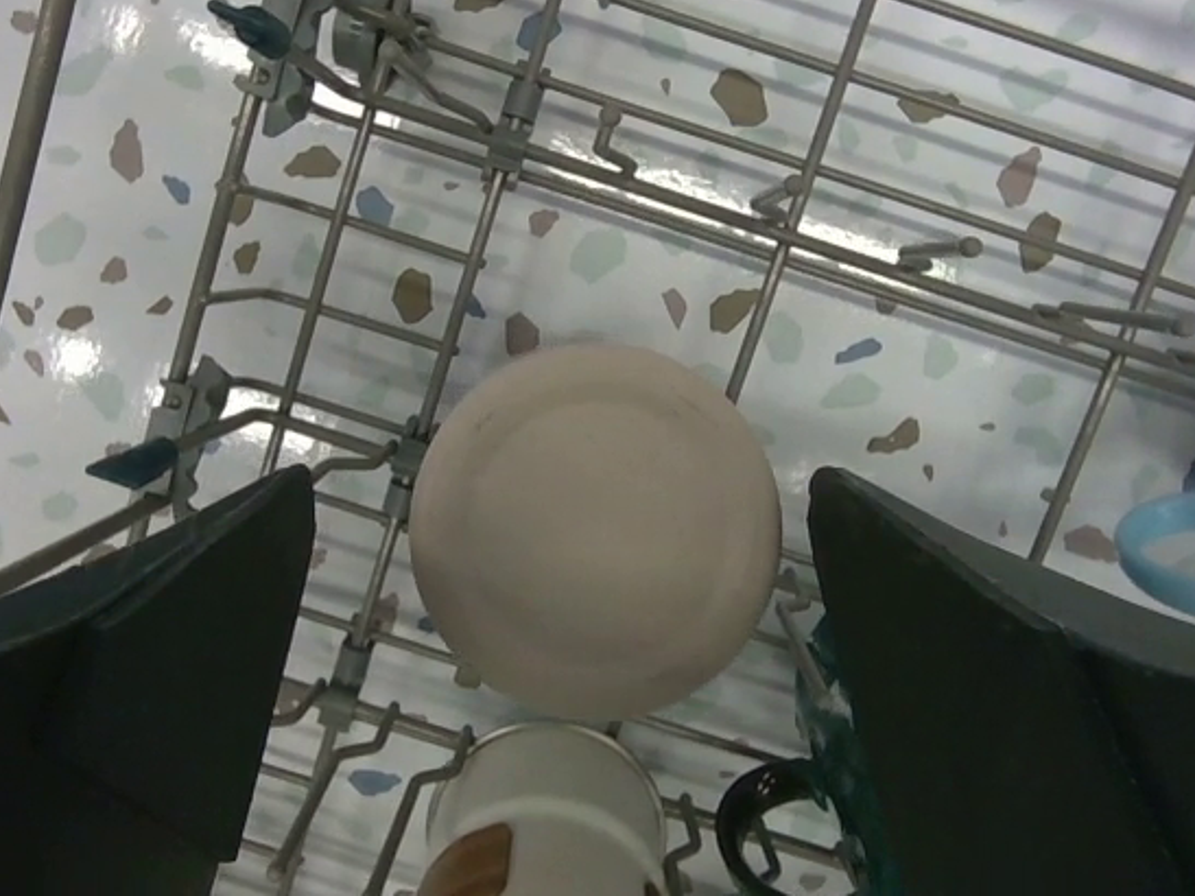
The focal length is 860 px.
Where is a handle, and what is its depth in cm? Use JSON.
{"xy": [776, 785], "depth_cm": 26.0}
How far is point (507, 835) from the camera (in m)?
0.220
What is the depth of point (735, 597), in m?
0.137
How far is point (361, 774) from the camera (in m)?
0.327
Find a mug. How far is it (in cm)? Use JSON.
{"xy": [547, 814], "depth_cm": 22.8}
